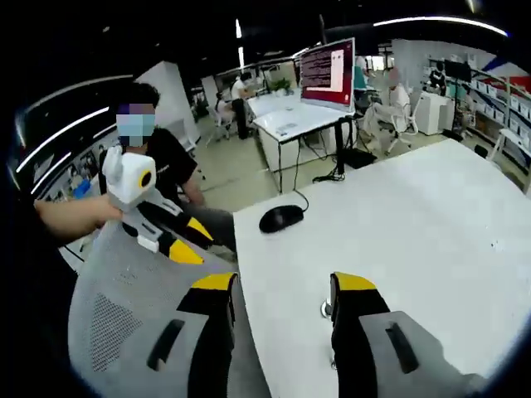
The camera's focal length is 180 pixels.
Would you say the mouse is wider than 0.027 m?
Yes.
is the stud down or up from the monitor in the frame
Down.
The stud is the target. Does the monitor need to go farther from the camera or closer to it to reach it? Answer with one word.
Closer.
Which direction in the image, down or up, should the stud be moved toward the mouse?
Up.
